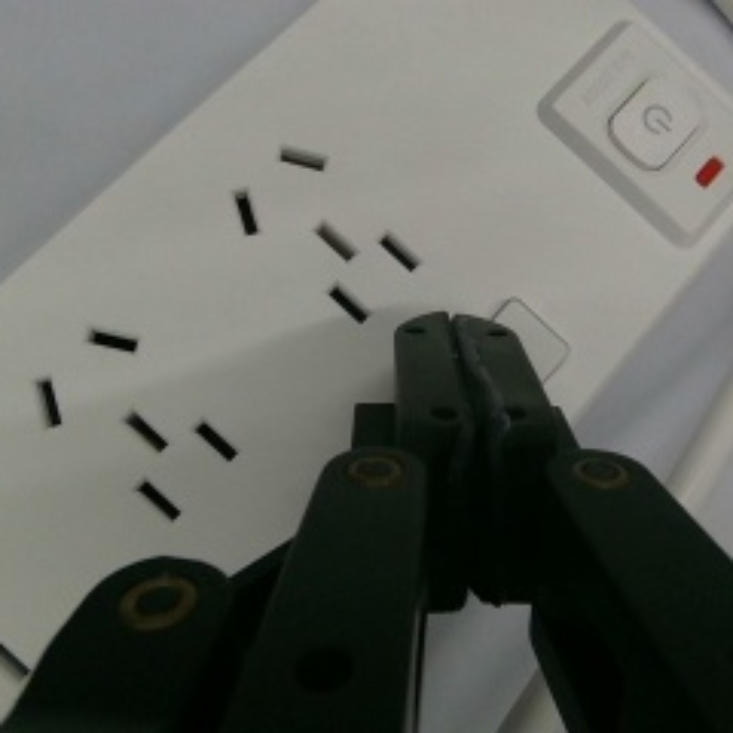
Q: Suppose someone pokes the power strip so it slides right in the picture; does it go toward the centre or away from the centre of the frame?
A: away from the centre
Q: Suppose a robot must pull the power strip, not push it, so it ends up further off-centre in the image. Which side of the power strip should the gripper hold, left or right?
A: right
